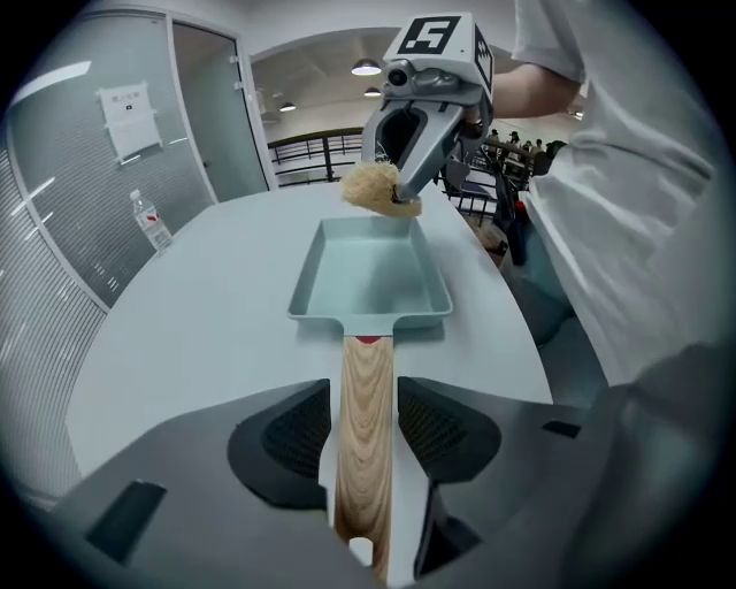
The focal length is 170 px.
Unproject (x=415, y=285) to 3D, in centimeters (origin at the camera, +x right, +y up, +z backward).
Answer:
(6.6, 1.2, -20.7)

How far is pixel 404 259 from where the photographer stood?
24.2 centimetres

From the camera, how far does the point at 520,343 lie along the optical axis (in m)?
0.147

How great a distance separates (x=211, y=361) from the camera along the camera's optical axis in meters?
0.145

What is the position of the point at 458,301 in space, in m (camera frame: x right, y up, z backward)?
(0.115, -0.008, -0.190)

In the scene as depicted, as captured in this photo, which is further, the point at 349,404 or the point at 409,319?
the point at 409,319

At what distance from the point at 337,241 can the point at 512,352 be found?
28.0 cm

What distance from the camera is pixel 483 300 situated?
0.621 feet

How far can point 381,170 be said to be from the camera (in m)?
0.112

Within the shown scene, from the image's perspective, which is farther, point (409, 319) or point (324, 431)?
point (409, 319)

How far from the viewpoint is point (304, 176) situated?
172.2 centimetres

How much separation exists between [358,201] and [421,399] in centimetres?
13.4

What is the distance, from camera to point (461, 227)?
11.54 inches

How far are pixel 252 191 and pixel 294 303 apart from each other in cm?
189.8

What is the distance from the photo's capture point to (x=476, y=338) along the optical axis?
0.158m

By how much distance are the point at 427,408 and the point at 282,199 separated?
52.2 centimetres

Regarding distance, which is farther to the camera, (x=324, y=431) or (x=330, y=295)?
(x=330, y=295)

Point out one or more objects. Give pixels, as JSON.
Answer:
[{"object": "wooden handle", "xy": [369, 387]}]
